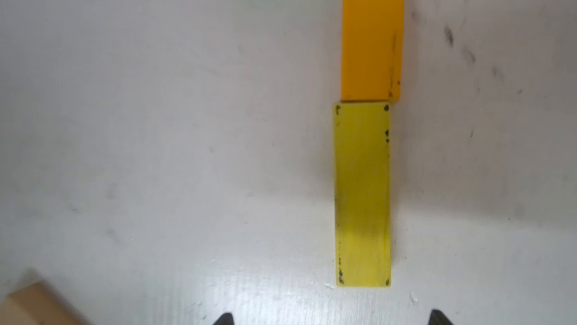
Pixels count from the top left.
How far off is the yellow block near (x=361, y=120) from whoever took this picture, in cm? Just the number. 11.8
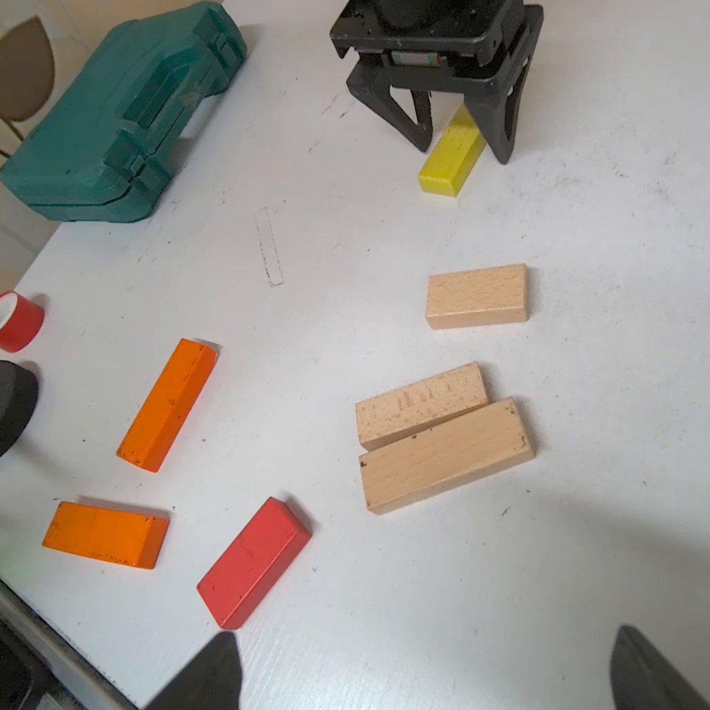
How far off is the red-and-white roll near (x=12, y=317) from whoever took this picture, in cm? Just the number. 43.7
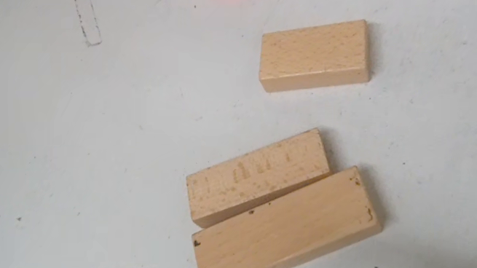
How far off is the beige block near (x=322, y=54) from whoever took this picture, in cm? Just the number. 27.1
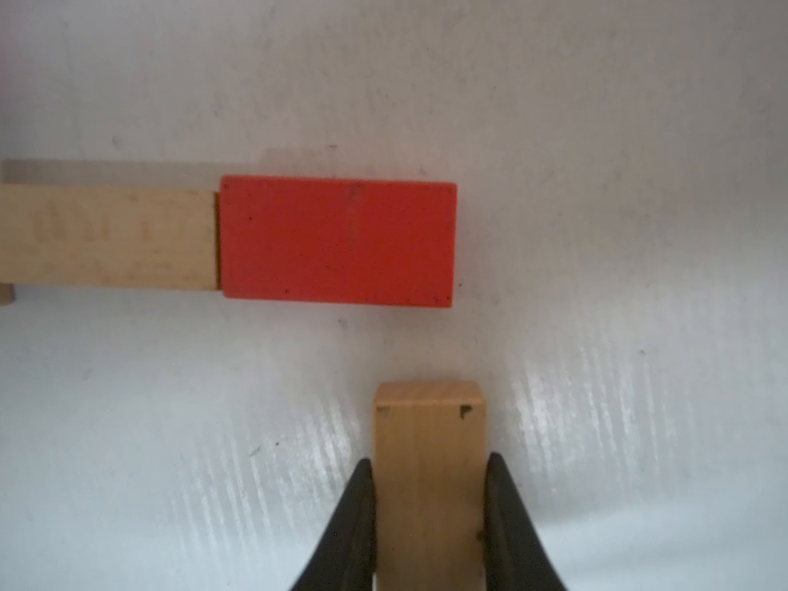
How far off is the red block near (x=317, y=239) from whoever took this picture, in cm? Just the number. 8.9
